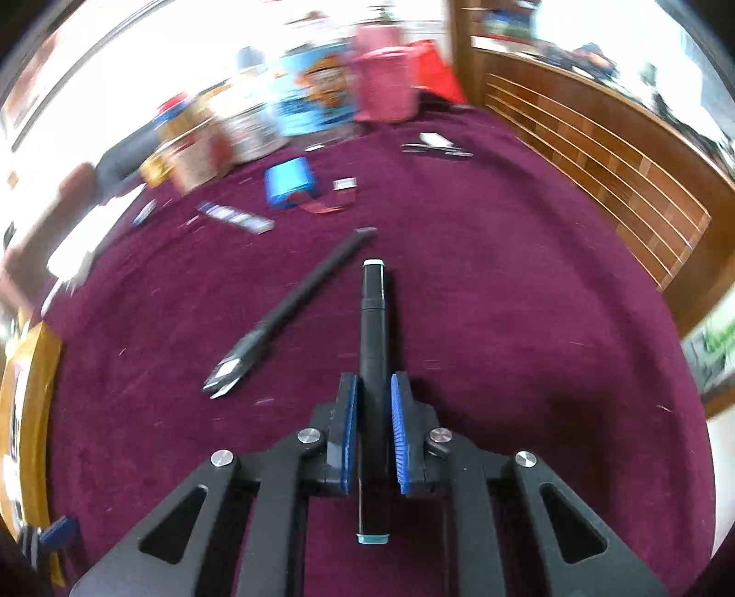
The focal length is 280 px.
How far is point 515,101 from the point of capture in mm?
713

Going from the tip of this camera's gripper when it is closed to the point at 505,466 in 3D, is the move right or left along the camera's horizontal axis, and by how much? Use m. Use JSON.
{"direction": "right", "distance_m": 0.037}

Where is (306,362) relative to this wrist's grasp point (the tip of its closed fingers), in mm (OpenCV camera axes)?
(-36, -8, 21)

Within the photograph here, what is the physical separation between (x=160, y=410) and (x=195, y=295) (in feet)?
0.305

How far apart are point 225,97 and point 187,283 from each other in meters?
0.250

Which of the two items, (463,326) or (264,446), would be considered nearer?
(264,446)

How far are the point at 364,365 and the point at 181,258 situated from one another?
8.42 inches

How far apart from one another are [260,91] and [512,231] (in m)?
0.325

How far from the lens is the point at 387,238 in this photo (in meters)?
0.195

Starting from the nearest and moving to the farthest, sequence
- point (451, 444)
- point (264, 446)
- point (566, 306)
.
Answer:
point (451, 444)
point (264, 446)
point (566, 306)

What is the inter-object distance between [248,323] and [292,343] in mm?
37

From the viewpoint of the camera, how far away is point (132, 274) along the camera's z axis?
22.7 centimetres

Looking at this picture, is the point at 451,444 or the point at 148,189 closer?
the point at 451,444

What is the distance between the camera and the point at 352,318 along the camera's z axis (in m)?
0.162

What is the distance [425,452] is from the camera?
7.4 centimetres

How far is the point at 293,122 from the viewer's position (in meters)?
0.269

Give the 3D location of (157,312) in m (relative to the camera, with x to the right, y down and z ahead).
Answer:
(-0.177, 0.002, 0.188)

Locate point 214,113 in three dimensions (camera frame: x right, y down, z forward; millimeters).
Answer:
(-196, -248, 251)

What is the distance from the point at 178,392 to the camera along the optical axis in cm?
14.6

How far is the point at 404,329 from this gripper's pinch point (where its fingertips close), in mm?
40

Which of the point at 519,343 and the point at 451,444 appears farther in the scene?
the point at 519,343

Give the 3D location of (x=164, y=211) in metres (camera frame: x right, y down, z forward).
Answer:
(-0.278, -0.135, 0.292)

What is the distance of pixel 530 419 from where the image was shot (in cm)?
11.6

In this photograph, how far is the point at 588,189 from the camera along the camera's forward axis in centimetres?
57.3

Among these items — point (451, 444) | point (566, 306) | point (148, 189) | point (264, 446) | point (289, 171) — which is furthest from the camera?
point (148, 189)

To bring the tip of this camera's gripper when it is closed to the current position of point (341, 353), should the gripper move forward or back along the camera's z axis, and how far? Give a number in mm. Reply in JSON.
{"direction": "forward", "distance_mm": 21}
